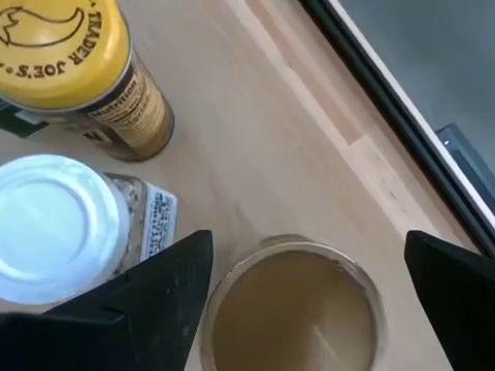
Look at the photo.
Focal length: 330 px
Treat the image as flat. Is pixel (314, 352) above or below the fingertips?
Below.
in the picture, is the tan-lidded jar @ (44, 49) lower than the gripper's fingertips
No.
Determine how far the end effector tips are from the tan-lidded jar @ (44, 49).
~4.0 in.
